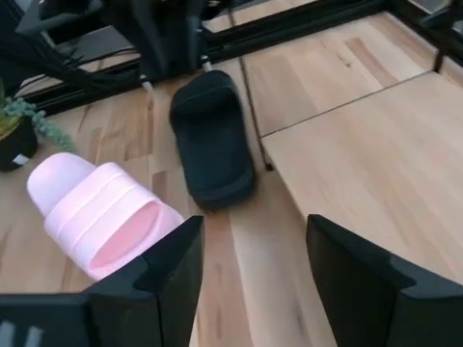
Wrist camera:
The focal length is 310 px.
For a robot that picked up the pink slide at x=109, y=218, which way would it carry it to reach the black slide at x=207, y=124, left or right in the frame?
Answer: Right.
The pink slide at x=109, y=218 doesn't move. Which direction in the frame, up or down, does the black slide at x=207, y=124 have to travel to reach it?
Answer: Down.
